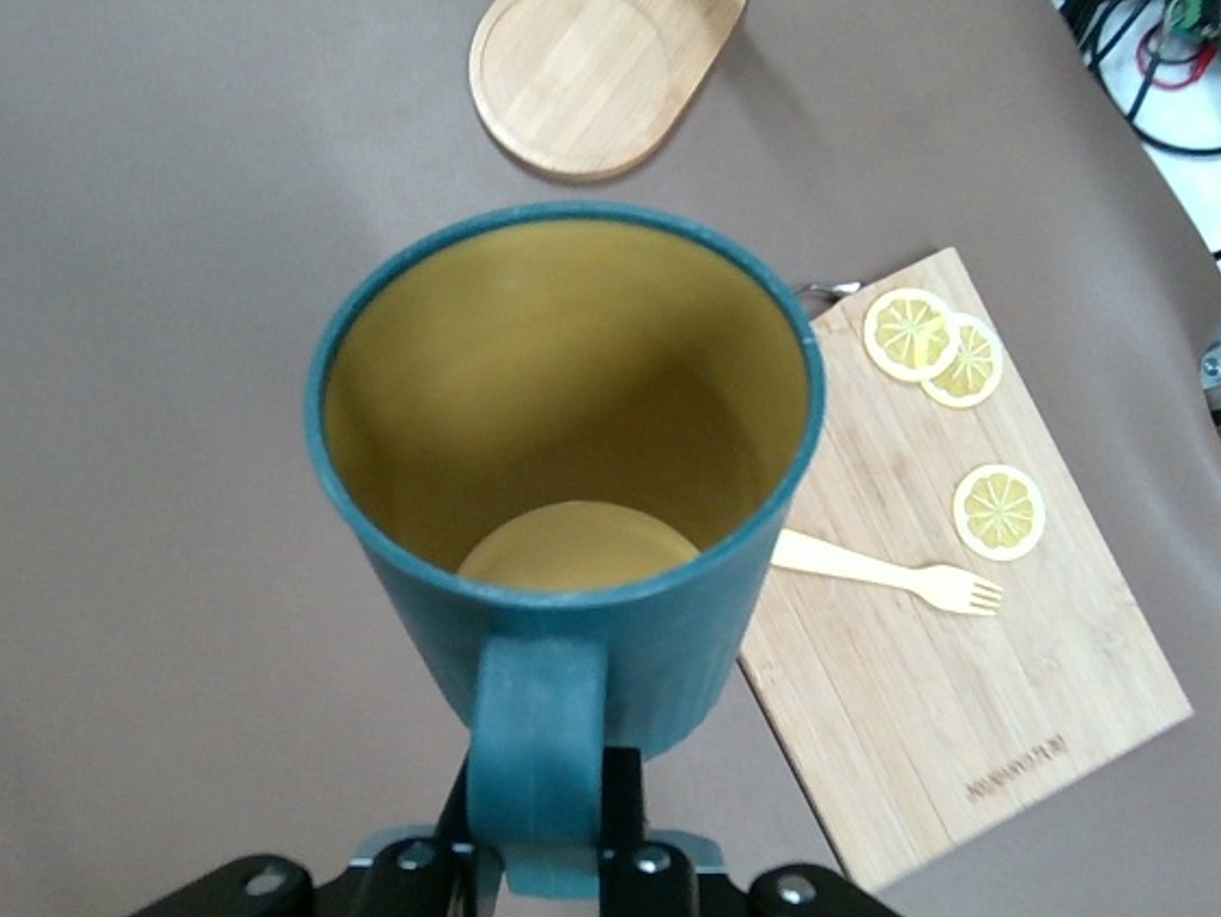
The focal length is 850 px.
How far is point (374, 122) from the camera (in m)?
0.532
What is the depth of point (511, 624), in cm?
11.6
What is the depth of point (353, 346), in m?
0.141
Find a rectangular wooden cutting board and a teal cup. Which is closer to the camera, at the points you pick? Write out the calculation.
Rectangular wooden cutting board: at (926, 722), depth ≈ 51.3 cm
Teal cup: at (563, 400), depth ≈ 18.2 cm
Comparison: 18.2 < 51.3
Closer to the camera: teal cup
